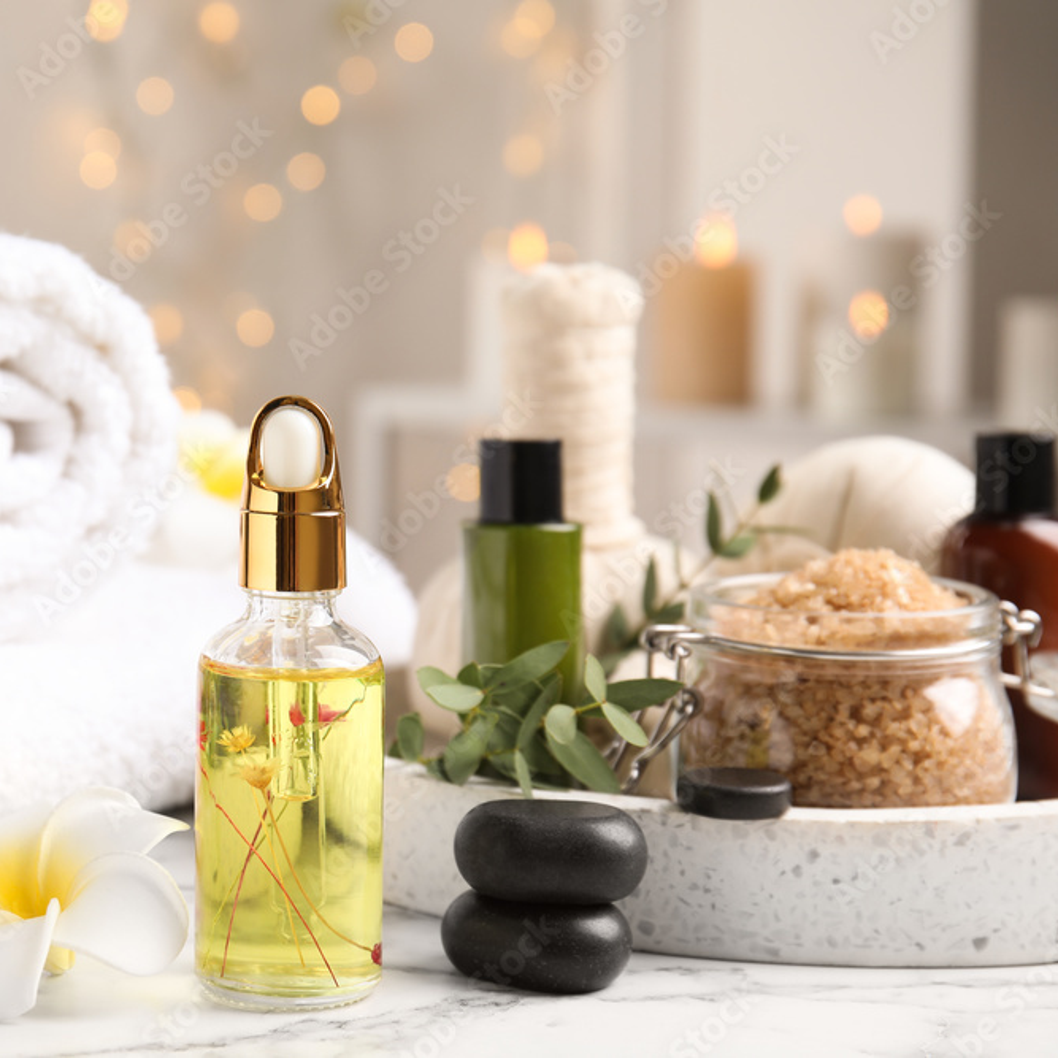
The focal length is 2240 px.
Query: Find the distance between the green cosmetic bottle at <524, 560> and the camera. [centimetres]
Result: roughly 77 cm
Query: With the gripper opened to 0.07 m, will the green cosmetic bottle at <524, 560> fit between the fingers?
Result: yes
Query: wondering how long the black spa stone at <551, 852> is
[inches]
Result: roughly 2 in
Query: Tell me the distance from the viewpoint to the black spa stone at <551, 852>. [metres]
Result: roughly 0.67 m
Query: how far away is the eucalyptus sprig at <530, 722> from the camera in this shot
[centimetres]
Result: roughly 73 cm
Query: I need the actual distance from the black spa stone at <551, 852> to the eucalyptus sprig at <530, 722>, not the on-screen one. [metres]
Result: roughly 0.07 m
